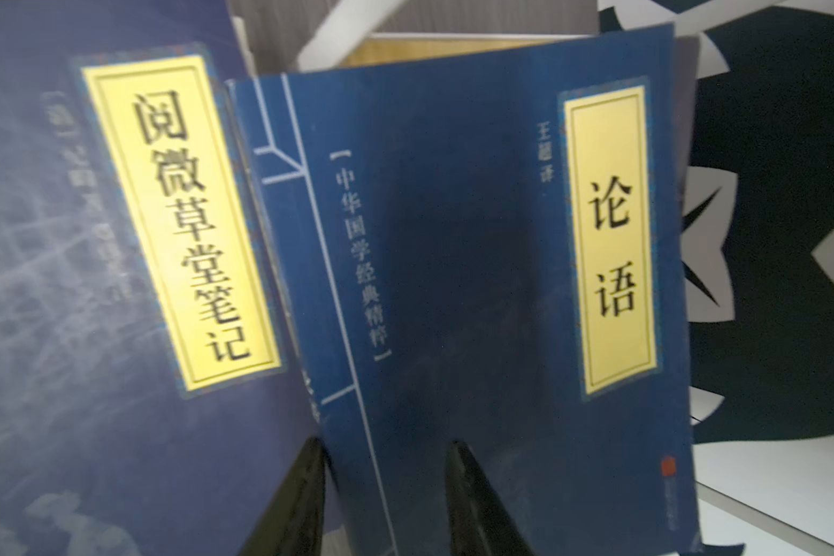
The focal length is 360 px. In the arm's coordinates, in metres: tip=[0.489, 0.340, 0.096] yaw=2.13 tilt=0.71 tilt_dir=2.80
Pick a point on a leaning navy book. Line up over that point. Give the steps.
Leaning navy book: pixel (458, 261)
Spot straight below the gripper: (389, 458)
Error right in the image ≈ 0.018 m
Error up in the image ≈ 0.048 m
Image right, in the arm's axes = (cos(yaw), sin(yaw)) = (cos(2.13), sin(2.13)) = (-0.531, 0.848)
Image up, in the arm's axes = (-sin(yaw), cos(yaw)) = (-0.848, -0.531)
Move = error right · image right + error up · image up = 0.018 · (-0.531, 0.848) + 0.048 · (-0.848, -0.531) = (-0.050, -0.010) m
Target = tip + move = (0.489, 0.340) + (-0.050, -0.010) = (0.439, 0.330) m
Distance to move = √((-0.050)² + (-0.010)²) = 0.051 m
Lined up before the move (within 0.02 m)? 0.051 ≥ 0.02, so no
